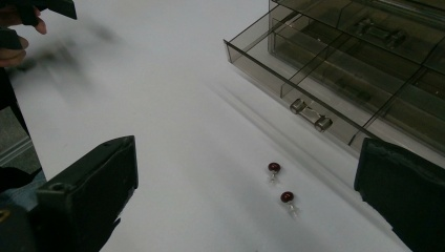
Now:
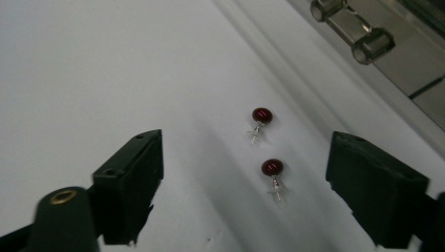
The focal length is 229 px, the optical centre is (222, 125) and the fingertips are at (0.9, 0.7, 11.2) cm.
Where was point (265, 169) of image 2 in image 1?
[282, 198]
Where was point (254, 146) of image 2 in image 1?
[272, 186]
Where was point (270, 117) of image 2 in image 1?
[279, 167]
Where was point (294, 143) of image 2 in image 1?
[297, 181]
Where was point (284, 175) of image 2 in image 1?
[295, 201]
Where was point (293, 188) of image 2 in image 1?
[302, 208]
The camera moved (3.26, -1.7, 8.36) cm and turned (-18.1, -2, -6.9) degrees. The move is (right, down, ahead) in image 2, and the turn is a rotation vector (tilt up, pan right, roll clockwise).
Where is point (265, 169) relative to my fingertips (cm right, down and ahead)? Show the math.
In image 1: (282, 198)
Lens distortion: small
Without the rotation = (282, 198) rotated by (18.1, 2, 6.9) degrees = (283, 131)
Disparity in y = 131 - 169 = -38 px
Pixels from centre = 131 - 125 = 6 px
Depth = (focal length * move down - pixels from centre * move ahead) / disparity = (229 * (-1.7) - 6 * 8.36) / (-38) = (-389.3 - 50.16) / (-38) = -439.46 / (-38) = 11.6 cm
Right of the camera = (x - centre x) * depth / focal length = (265 - 222) * 11.6 / 229 = 2.2 cm
Down from the camera = (y - centre y) * depth / focal length = (169 - 125) * 11.6 / 229 = 2.2 cm
From the fingertips = (right, down, depth) - fingertips = (2.2, 2.2, 11.6) - (0.9, 0.7, 11.2) = (1.3, 1.5, 0.4) cm
If I closed now, would that point be between the fingertips? maybe
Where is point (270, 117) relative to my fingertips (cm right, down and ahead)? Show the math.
In image 1: (279, 167)
Lens distortion: small
Without the rotation = (279, 167) rotated by (18.1, 2, 6.9) degrees = (286, 101)
Disparity in x = 286 - 270 = 16 px
Pixels from centre = 286 - 222 = 64 px
Depth = (focal length * move right - pixels from centre * move ahead) / disparity = (229 * 3.26 - 64 * 8.36) / 16 = (746.54 - 535.04) / 16 = 211.5 / 16 = 13.2 cm
Right of the camera = (x - centre x) * depth / focal length = (270 - 222) * 13.2 / 229 = 2.8 cm
Down from the camera = (y - centre y) * depth / focal length = (117 - 125) * 13.2 / 229 = -0.5 cm
From the fingertips = (right, down, depth) - fingertips = (2.8, -0.5, 13.2) - (0.9, 0.7, 11.2) = (1.9, -1.2, 2.0) cm
If I closed now, would that point be between the fingertips? no
